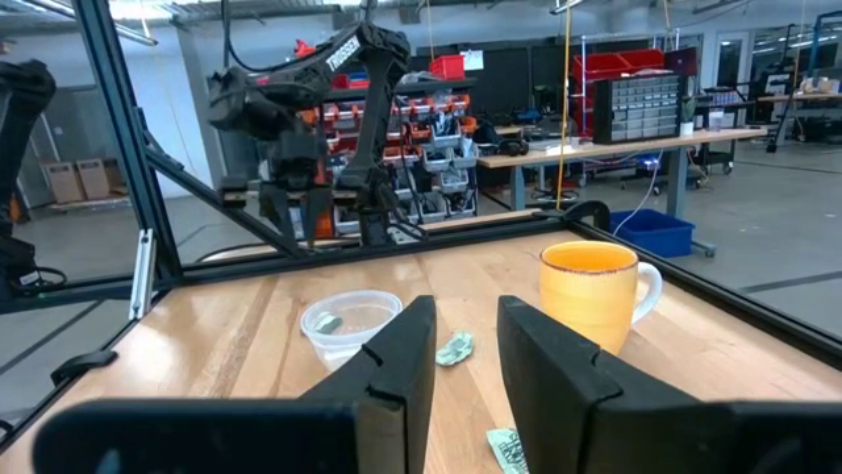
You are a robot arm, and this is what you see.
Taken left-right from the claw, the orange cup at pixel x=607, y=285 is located 0.15 meters right.
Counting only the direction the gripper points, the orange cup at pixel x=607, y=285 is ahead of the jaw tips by 0.23 meters.
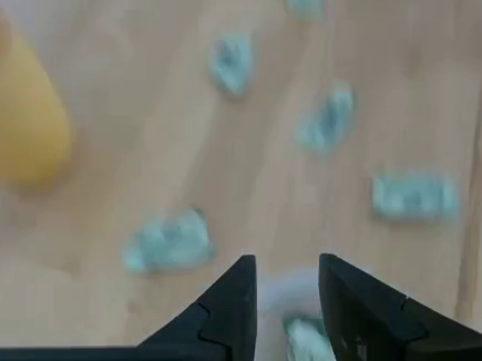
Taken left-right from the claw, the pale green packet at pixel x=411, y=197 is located 0.09 meters right.
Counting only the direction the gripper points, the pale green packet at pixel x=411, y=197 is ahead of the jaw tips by 0.12 meters.
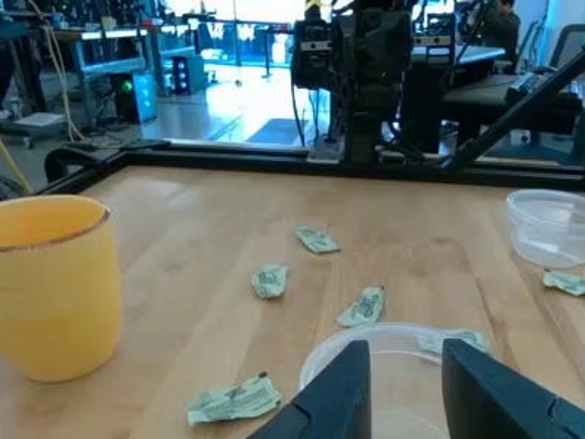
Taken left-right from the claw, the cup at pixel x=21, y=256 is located 0.19 meters left.
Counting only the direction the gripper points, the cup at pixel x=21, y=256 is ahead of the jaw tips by 0.14 meters.
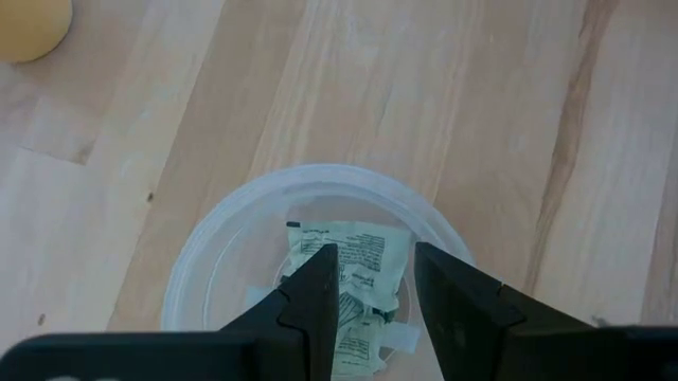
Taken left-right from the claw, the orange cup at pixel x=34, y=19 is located 0.18 meters left.
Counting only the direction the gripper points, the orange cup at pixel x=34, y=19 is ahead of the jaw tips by 0.11 meters.
